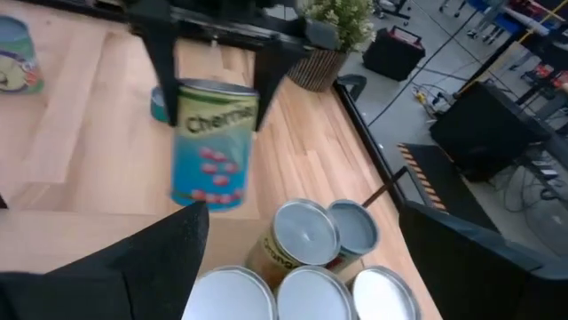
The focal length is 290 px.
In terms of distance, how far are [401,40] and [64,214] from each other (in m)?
3.07

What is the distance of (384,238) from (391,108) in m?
2.45

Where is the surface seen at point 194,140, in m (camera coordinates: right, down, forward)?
(-0.067, -0.017, 0.221)

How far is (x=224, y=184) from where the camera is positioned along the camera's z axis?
23.7cm

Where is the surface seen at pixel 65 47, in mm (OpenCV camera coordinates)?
(-382, -203, 504)

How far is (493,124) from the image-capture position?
207.6 centimetres

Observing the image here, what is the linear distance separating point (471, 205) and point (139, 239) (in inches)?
99.39

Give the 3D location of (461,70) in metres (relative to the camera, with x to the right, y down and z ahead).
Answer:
(2.399, -1.223, 3.797)

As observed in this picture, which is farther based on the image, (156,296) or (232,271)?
(232,271)

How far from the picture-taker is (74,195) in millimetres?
350

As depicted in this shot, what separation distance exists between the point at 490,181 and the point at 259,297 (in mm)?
2864

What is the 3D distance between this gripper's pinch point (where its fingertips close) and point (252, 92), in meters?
0.15

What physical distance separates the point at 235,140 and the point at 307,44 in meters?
0.10

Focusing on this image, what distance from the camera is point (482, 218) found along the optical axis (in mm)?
2071

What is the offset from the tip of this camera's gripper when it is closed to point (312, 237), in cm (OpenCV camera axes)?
(1.9, 5.2, 16.1)

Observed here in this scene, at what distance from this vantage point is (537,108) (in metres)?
2.42

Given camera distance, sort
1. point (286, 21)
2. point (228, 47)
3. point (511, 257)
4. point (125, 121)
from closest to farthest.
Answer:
point (511, 257) < point (286, 21) < point (125, 121) < point (228, 47)

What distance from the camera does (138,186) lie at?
388mm

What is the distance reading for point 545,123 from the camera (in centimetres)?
216.6

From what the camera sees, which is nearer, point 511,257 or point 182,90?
point 511,257

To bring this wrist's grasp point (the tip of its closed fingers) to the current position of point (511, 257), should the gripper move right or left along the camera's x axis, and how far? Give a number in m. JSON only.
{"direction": "right", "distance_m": 0.040}

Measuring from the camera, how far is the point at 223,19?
0.22 meters

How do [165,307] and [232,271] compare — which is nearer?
[165,307]

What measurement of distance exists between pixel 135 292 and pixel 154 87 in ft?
1.56

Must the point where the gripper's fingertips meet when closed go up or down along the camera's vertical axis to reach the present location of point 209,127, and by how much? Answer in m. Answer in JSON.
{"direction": "up", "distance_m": 0.045}

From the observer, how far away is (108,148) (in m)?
0.41

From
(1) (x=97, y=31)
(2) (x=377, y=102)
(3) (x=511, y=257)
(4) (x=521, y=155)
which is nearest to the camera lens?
(3) (x=511, y=257)
